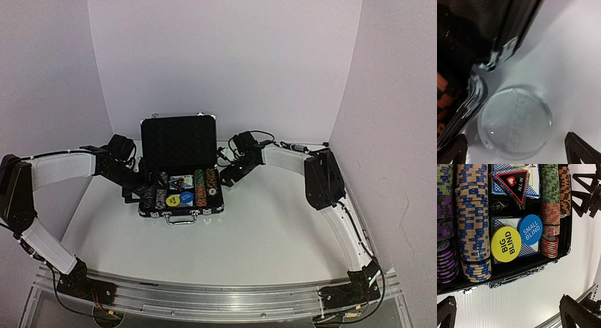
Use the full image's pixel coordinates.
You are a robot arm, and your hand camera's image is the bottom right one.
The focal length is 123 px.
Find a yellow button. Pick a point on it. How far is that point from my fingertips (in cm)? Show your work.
Where the fingertips would meet: pixel (508, 304), depth ~ 9.3 cm
Yellow button: pixel (506, 243), depth ~ 16.7 cm
Forward = object depth - fingertip depth = 16.7 - 9.3 = 7.4 cm
Right of the fingertips ~ -0.3 cm
Down from the fingertips ~ -5.0 cm
Total distance = sqrt(forward**2 + right**2 + down**2) = sqrt(7.4**2 + (-0.3)**2 + (-5.0)**2) = 8.9 cm
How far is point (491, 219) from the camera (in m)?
0.159
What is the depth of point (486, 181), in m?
0.130
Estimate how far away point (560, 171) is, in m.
0.205
